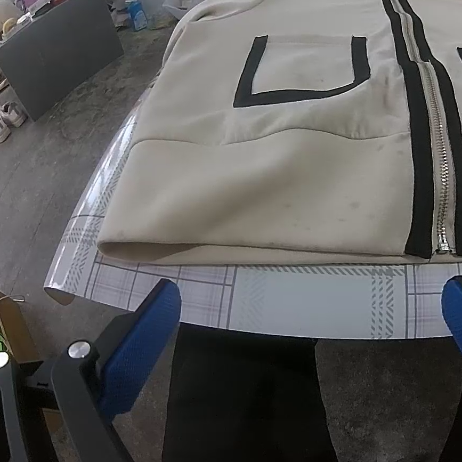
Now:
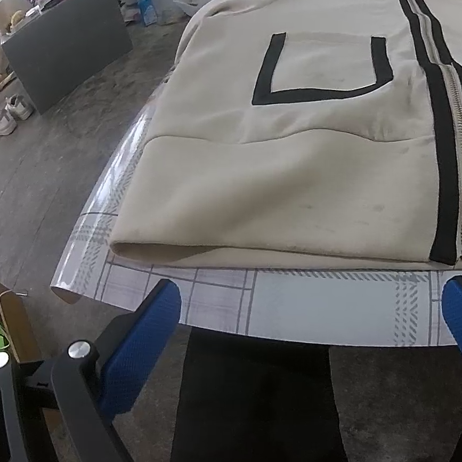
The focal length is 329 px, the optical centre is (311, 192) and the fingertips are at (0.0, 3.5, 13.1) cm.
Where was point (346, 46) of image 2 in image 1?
[327, 47]
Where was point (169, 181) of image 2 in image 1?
[154, 182]
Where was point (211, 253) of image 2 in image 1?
[193, 251]
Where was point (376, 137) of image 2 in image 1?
[353, 135]
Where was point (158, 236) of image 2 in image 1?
[142, 235]
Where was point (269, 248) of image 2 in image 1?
[249, 245]
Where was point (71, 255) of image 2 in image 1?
[62, 257]
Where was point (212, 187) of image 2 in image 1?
[195, 187]
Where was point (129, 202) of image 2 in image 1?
[115, 204]
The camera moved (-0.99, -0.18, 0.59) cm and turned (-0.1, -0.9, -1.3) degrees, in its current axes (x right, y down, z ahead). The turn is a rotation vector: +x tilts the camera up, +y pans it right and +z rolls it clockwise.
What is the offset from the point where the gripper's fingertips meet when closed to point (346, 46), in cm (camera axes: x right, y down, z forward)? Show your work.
In image 1: (327, 47)
Lens distortion: too large to triangulate
Depth ≈ 27.9 cm
Right of the camera ≈ 3.2 cm
Down from the camera ≈ -13.4 cm
From the fingertips = (right, down, depth) - fingertips = (3.2, -13.4, 27.9) - (0.0, 3.5, 13.1) = (3.2, -16.9, 14.8) cm
Would closing now pinch that exact spot? no
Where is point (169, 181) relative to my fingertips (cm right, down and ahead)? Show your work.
In image 1: (154, 182)
Lens distortion: too large to triangulate
Depth ≈ 18.3 cm
Right of the camera ≈ -8.5 cm
Down from the camera ≈ -0.7 cm
From the fingertips = (right, down, depth) - fingertips = (-8.5, -0.7, 18.3) - (0.0, 3.5, 13.1) = (-8.5, -4.2, 5.2) cm
Would closing now pinch that exact spot? no
